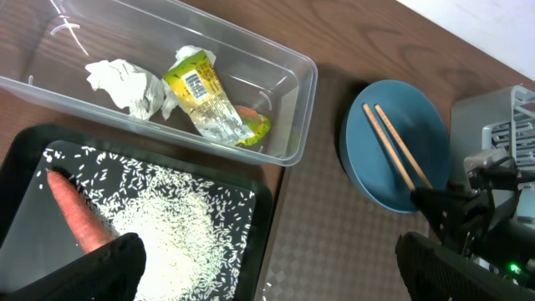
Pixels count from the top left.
Input: How big is the sideways gap from the hand to the black tray seen at (36, 137), and which way?
A: 254 mm left B: 254 mm right
Output: A
Input: Please say if the carrot seen at (92, 235) is on the left or right of the tool.
A: left B: right
Output: A
